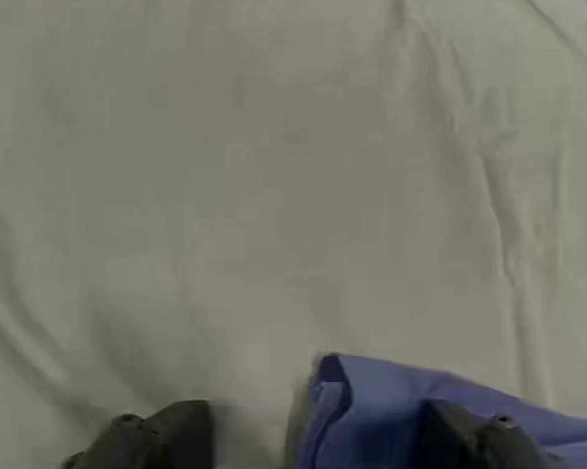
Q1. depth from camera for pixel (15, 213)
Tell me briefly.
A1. Approximately 122 mm.

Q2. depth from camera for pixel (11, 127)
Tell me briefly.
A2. Approximately 143 mm.

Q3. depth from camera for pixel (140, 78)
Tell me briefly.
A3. Approximately 164 mm.

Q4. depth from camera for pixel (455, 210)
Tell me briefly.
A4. Approximately 142 mm.

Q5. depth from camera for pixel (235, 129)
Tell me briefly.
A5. Approximately 151 mm.

